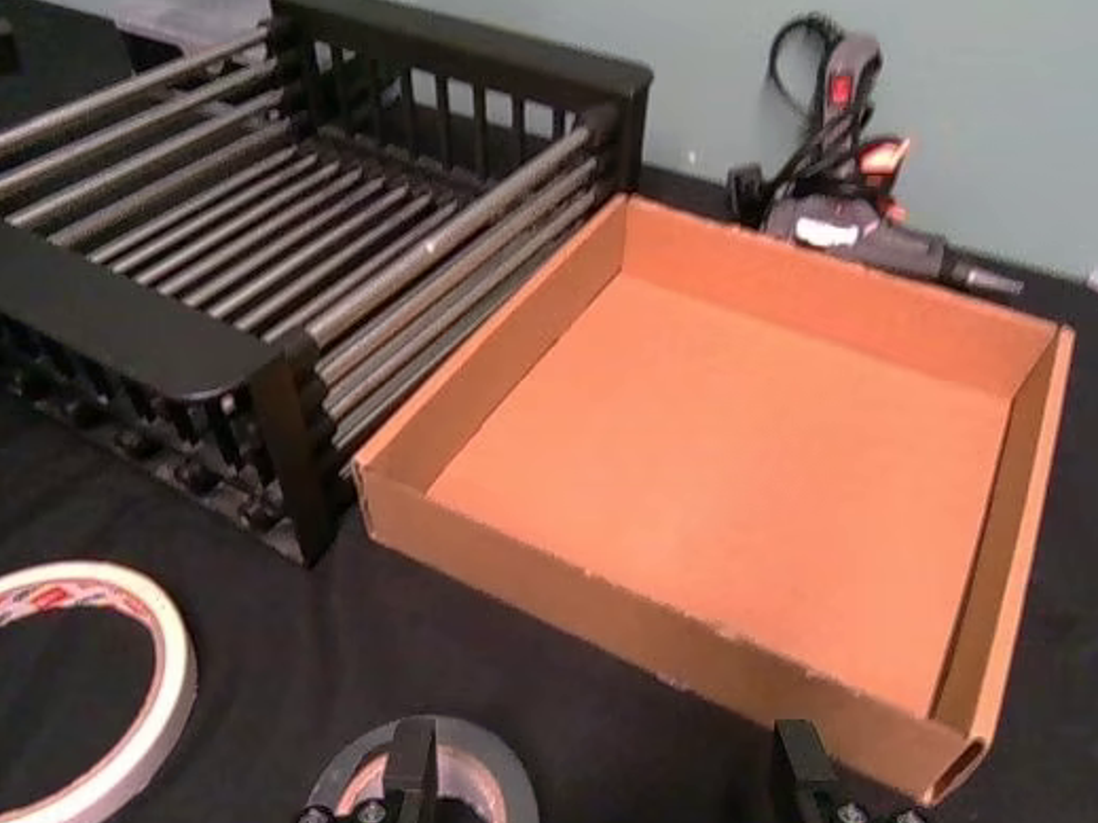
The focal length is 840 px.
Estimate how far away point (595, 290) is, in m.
0.39
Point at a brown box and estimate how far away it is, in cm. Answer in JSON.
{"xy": [747, 460], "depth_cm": 32.9}
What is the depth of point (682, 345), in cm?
37.7
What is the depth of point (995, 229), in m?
0.42
